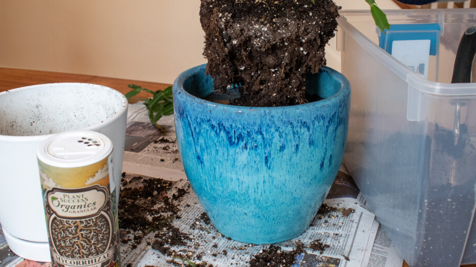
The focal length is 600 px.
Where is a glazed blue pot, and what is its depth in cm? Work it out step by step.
Location: (261, 155)
Endpoints: (181, 154), (341, 157)
Apparent size = √((341 − 181)² + (157 − 154)²) = 160 px
Physical size ≈ 15.8 cm
Depth = focal length × physical size / apparent size = 600 × 15.8 / 160 = 59.2 cm
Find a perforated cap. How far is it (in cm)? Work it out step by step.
Location: (75, 149)
Endpoints: (38, 153), (112, 144)
Apparent size = √((112 − 38)² + (153 − 144)²) = 75 px
Physical size ≈ 6.7 cm
Depth = focal length × physical size / apparent size = 600 × 6.7 / 75 = 53.6 cm
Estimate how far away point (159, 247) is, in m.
0.636
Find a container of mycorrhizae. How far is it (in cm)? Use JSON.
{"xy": [81, 214], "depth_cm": 53.4}
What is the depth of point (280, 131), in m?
0.568
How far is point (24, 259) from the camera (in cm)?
62.4
